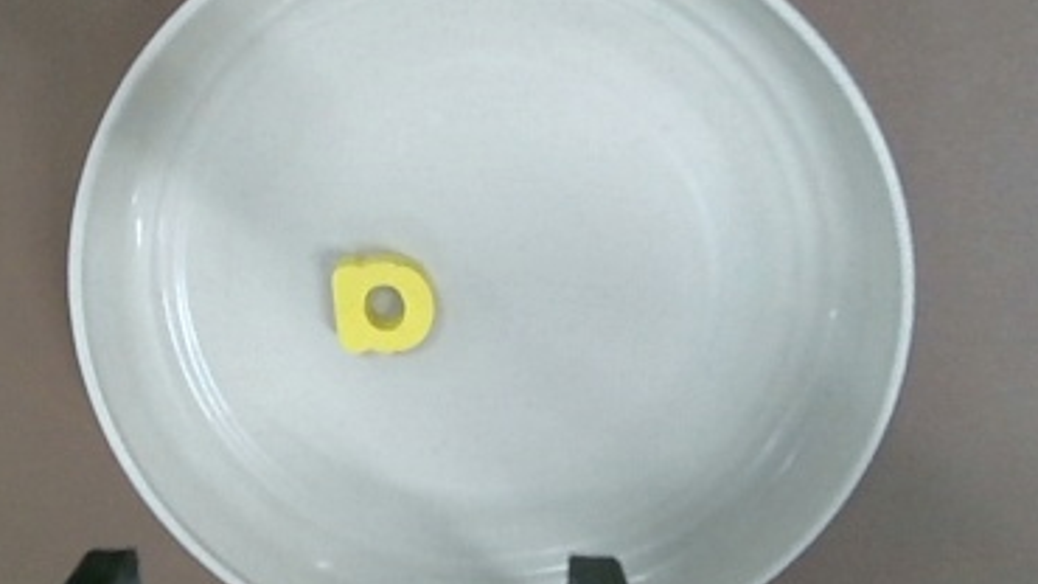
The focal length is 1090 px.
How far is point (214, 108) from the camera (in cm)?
26.3
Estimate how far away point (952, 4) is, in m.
0.253
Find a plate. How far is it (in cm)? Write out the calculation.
Position in the image: (509, 138)
Edge pixels: (71, 277), (910, 277)
Size in pixels = 910 − 71 = 839 px
Actual size ≈ 19.8 cm
Depth = focal length × actual size ÷ size in pixels = 1090 × 19.8 ÷ 839 = 25.7 cm
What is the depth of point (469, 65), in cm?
26.1
